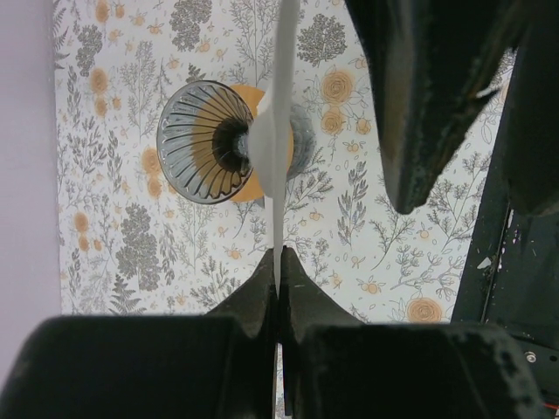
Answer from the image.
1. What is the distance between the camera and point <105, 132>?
around 58.0 cm
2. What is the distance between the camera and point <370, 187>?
around 41.2 cm
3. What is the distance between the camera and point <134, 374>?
around 3.0 cm
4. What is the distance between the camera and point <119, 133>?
around 56.7 cm
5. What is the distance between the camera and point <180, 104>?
around 31.9 cm
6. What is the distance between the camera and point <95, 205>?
around 61.7 cm
